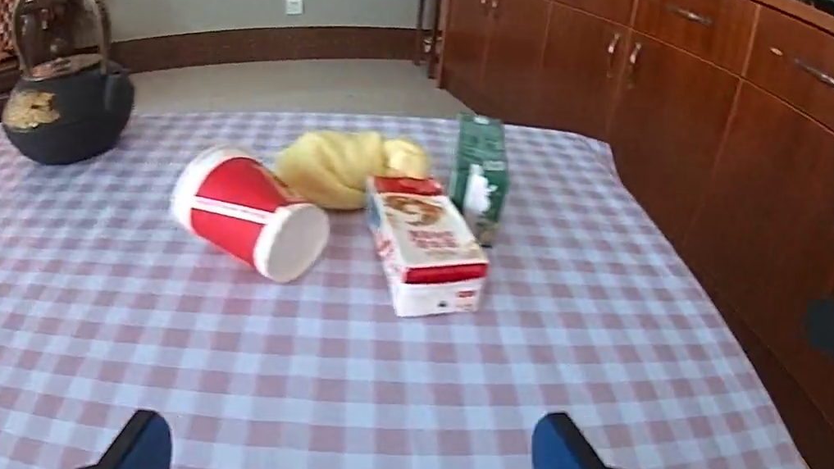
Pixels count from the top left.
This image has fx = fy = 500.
For a person standing where the camera is and facing the same way, which hand, right or left, is nearer to the red paper cup?
left
To widen the gap between the black teapot and the red paper cup by moving only the black teapot, should it be shoved right or left in the image?
left
If the image were rotated a full 360 degrees, which side would the black teapot be on, right or left?
left
